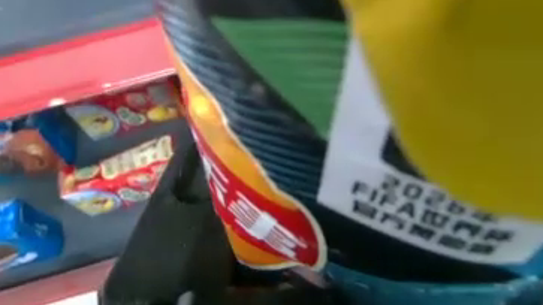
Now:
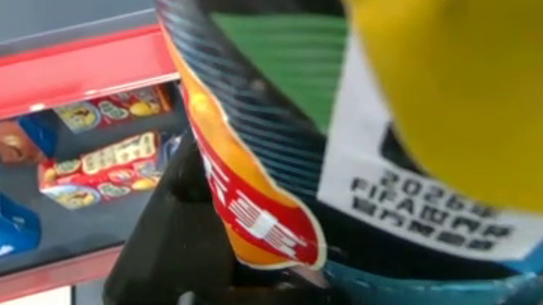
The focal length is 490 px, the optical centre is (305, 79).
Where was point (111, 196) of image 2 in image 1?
[131, 201]
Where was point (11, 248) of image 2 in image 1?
[35, 255]
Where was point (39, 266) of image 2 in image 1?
[64, 273]
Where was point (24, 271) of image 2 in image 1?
[49, 277]
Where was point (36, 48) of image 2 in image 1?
[43, 45]
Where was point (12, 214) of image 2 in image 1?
[35, 221]
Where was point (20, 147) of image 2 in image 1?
[41, 155]
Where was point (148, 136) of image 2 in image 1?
[165, 140]
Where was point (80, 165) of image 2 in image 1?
[99, 170]
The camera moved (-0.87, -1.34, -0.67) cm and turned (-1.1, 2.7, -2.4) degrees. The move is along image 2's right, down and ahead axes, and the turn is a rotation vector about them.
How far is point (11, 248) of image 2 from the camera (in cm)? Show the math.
Same point in image 1: (35, 255)
Lens distortion: small
With the camera's turn undone = (35, 255) rotated by (1.1, -2.7, 2.4) degrees = (-1, 237)
Shift in x = -1 - 11 = -12 px
Pixels from centre = -1 - 305 = -306 px
Depth = (focal length × move right - pixels from centre × move ahead) / shift = (490 × (-0.87) - (-306) × (-0.67)) / (-12) = (-426.3 - 205.02) / (-12) = -631.32 / (-12) = 52.6 cm
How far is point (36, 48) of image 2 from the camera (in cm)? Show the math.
Same point in image 1: (43, 45)
Lens distortion: small
With the camera's turn undone = (43, 45) rotated by (1.1, -2.7, 2.4) degrees = (14, 23)
Shift in y = 23 - 48 = -25 px
Pixels from centre = 23 - 79 = -56 px
Depth = (focal length × move down - pixels from centre × move ahead) / shift = (490 × (-1.34) - (-56) × (-0.67)) / (-25) = (-656.6 - 37.52) / (-25) = -694.12 / (-25) = 27.8 cm
